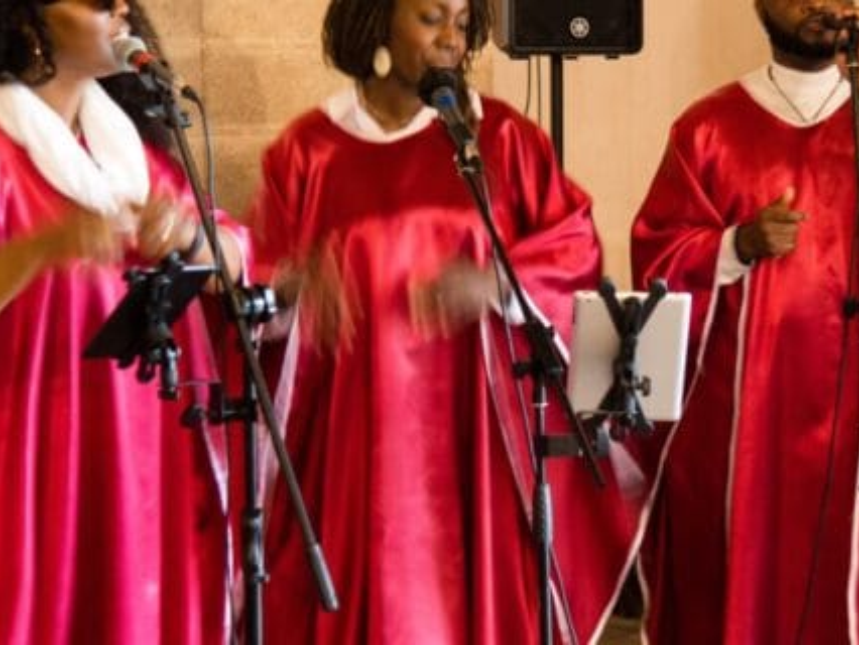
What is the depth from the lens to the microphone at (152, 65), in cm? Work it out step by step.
Edge pixels: (121, 37), (177, 89)
True size across the line of sight ≈ 10.9 cm
Apparent size = √((177 - 121)² + (89 - 37)²) = 76 px
Focal length ≈ 2720 px
Distance = focal length × true size / apparent size = 2720 × 10.9 / 76 = 390.1 cm
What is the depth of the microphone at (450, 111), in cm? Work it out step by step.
Edge pixels: (431, 69), (482, 168)
True size across the line of sight ≈ 16.9 cm
Apparent size = √((482 - 431)² + (168 - 69)²) = 111 px
Distance = focal length × true size / apparent size = 2720 × 16.9 / 111 = 414.1 cm
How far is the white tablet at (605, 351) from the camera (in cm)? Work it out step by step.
Edge pixels: (648, 291), (648, 421)
True size across the line of sight ≈ 22.1 cm
Apparent size = 421 - 291 = 130 px
Distance = focal length × true size / apparent size = 2720 × 22.1 / 130 = 462.4 cm
